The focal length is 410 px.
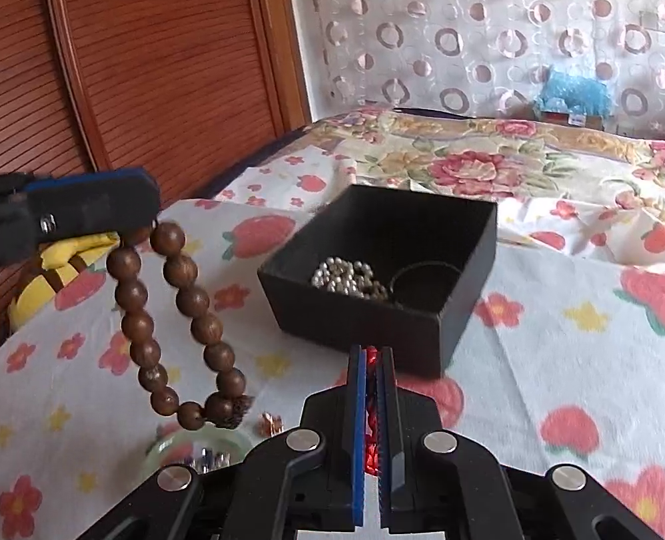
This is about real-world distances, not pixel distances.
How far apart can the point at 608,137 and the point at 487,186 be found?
0.52 meters

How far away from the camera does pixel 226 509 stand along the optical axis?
0.07 m

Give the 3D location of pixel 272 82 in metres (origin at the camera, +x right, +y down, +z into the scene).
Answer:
(-0.223, -0.654, 1.332)

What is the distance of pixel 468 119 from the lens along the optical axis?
1.32m

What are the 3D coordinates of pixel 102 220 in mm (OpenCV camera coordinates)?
(-73, -15, 115)

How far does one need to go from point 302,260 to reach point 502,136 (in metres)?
1.13

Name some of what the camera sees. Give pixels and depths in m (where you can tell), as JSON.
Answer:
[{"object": "dark bangle", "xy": [427, 275]}, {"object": "pearl-bead strand", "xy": [342, 272]}, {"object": "flowered bedsheet", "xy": [606, 375], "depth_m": 0.207}]

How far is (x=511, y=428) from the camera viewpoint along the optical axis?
0.657 feet

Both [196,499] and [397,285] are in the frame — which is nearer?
[196,499]

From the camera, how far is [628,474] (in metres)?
0.15

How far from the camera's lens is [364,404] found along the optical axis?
0.10 m

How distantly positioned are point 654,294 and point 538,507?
276mm

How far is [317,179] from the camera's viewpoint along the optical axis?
1.09 metres

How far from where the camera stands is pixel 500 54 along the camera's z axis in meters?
1.68

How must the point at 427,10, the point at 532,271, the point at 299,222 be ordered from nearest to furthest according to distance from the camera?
the point at 532,271, the point at 299,222, the point at 427,10

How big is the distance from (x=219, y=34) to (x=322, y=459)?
130.7 cm

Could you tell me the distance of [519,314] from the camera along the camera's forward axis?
26.6cm

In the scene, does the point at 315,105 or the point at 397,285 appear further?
the point at 315,105
